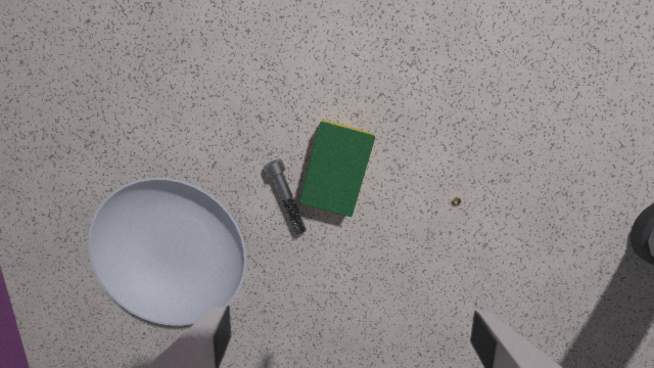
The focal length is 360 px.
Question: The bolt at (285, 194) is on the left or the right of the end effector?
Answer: Left.

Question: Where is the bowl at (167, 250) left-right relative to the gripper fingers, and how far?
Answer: Left by 0.227 meters.

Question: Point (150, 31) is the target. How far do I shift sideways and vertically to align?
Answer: Left by 0.219 meters; up by 0.150 meters.

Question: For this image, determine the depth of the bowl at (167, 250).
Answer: ~0.489 meters.

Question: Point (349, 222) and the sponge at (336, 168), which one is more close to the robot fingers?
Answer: The sponge at (336, 168).

